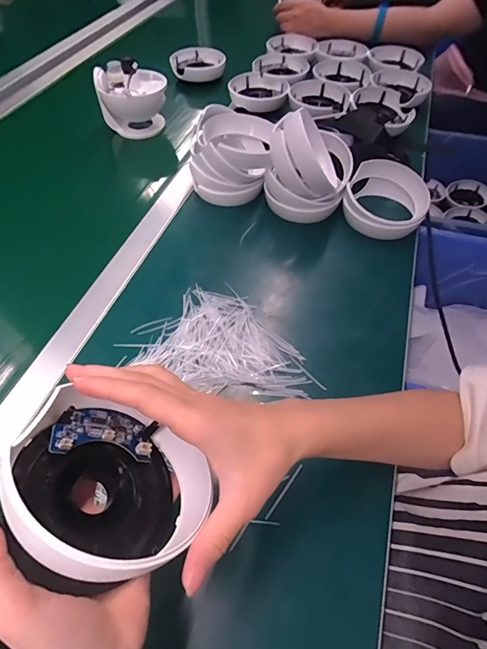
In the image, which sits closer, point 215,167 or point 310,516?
point 310,516

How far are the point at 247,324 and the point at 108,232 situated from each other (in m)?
0.639

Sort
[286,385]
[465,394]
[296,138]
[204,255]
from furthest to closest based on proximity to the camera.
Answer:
1. [204,255]
2. [296,138]
3. [286,385]
4. [465,394]

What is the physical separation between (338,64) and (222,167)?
0.506 metres

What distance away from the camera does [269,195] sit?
0.548 m

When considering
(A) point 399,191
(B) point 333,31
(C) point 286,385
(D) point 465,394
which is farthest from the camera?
(B) point 333,31

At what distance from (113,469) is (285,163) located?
414 millimetres

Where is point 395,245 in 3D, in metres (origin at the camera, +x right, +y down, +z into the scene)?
(0.215, -0.111, 0.535)

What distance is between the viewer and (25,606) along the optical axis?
17.8 cm

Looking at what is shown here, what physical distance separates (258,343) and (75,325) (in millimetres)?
235

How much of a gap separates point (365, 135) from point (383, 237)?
0.189 m

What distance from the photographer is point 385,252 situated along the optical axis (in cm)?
53.1

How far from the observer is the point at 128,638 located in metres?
0.203

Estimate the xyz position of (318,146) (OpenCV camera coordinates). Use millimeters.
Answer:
(113, -269, 570)

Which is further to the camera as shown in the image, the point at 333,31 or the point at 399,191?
the point at 333,31

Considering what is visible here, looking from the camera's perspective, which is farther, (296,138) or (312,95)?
(312,95)

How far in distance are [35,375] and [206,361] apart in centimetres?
21.9

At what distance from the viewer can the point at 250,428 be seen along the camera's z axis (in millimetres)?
226

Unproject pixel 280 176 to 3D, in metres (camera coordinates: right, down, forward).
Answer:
(0.049, -0.200, 0.511)

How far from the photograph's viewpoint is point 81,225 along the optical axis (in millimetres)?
920

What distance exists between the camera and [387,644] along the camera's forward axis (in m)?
0.337

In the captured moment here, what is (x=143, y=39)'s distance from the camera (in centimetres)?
116.5

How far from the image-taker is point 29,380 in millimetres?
455
